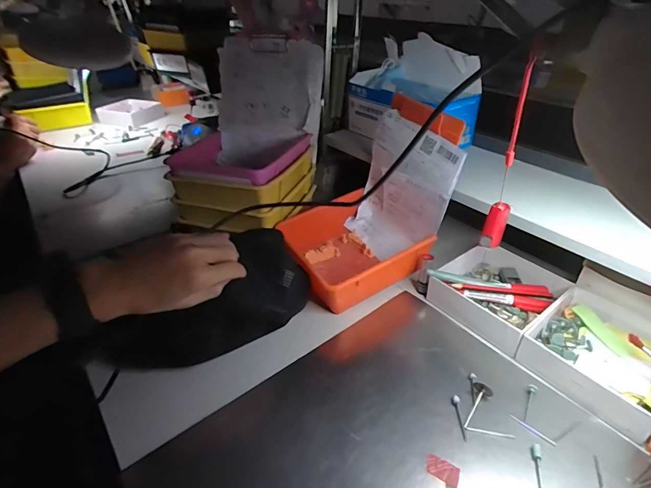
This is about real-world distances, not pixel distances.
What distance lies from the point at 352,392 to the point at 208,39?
1188 mm

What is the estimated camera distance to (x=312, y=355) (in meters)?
0.45

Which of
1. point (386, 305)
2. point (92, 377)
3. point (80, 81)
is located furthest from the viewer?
point (80, 81)

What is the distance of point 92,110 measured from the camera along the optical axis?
1.43 m

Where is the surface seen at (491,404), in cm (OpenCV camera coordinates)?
(16.6, 16.0, 37.4)

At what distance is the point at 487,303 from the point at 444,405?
165 millimetres

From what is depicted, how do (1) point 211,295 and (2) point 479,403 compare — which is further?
(1) point 211,295

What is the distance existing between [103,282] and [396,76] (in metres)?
0.53

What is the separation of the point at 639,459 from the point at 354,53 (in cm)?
62.8

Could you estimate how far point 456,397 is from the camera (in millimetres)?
381

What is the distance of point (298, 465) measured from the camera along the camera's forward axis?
13.38 inches

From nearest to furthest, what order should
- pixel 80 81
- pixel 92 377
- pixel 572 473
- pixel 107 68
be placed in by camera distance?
pixel 572 473 → pixel 92 377 → pixel 80 81 → pixel 107 68

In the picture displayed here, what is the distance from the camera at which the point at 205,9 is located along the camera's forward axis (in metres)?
1.19

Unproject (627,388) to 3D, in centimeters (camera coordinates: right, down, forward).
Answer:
(29.8, 14.3, 35.9)

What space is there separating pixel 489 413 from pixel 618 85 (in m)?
0.31

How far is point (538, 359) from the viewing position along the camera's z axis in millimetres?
395

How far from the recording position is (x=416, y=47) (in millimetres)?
621

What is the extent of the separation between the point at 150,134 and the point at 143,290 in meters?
1.03

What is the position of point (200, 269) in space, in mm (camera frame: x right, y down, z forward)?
(-117, 25, 377)

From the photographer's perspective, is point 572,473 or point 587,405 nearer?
point 572,473

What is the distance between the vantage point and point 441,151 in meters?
0.46

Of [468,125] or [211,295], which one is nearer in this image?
[211,295]

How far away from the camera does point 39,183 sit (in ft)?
3.45
